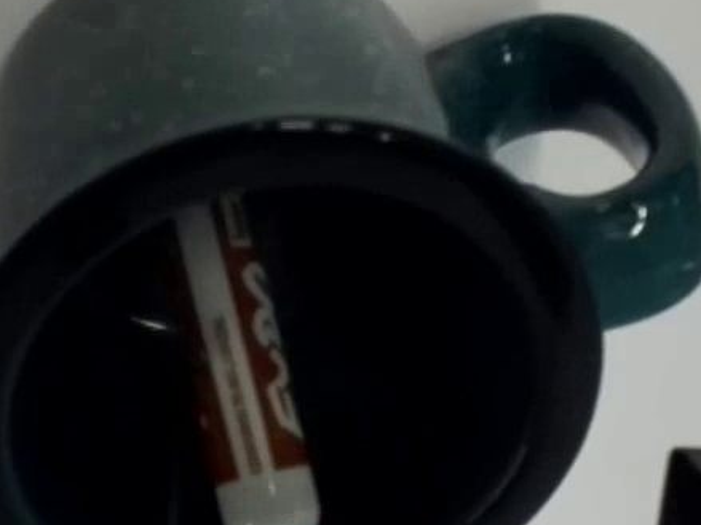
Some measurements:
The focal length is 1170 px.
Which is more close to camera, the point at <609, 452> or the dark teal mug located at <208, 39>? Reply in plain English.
The dark teal mug located at <208, 39>, by the look of it.
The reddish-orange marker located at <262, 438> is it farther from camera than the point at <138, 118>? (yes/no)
yes
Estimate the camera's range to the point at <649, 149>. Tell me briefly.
0.208 meters, roughly.
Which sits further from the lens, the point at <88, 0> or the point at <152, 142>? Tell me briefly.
The point at <88, 0>, I'd say.
